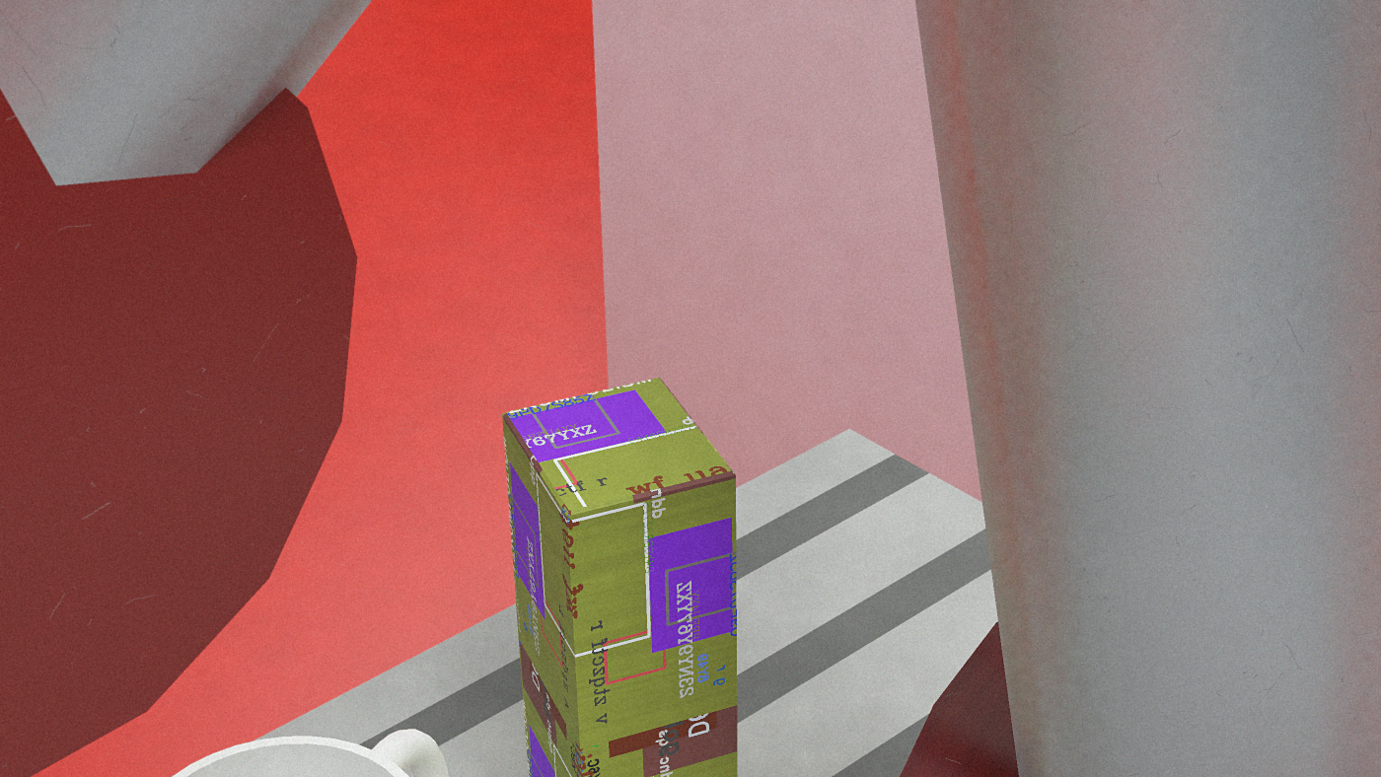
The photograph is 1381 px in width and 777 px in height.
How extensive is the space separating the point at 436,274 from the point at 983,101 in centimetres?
242.7

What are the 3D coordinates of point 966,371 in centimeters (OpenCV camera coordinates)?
(4.4, -0.3, 34.3)

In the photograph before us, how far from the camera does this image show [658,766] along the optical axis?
52.6cm

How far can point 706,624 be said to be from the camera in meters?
0.509

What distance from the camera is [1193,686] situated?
345 millimetres

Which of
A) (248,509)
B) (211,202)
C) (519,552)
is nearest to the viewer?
(211,202)

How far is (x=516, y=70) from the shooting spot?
3.229 m

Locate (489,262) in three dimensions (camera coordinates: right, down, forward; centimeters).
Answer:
(-25.3, -15.9, 271.0)

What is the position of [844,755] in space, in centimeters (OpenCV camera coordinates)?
(4.9, 11.8, 68.8)

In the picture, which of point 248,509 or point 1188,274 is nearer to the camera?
point 248,509

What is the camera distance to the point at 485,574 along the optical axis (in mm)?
2149

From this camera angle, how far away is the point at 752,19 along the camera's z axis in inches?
75.16

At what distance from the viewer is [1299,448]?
309 mm

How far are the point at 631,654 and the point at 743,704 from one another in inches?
8.34

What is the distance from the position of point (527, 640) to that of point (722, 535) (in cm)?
7.1

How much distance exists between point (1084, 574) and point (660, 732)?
20.3cm

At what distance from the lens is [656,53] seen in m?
2.032

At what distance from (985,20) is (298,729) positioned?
48.4cm

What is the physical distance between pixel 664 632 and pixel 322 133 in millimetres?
2628

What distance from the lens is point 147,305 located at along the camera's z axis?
0.243 m

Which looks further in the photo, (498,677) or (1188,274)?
(498,677)

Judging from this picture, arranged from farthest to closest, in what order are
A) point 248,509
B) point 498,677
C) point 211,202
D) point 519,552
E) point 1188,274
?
1. point 498,677
2. point 519,552
3. point 1188,274
4. point 248,509
5. point 211,202

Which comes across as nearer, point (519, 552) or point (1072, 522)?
point (1072, 522)
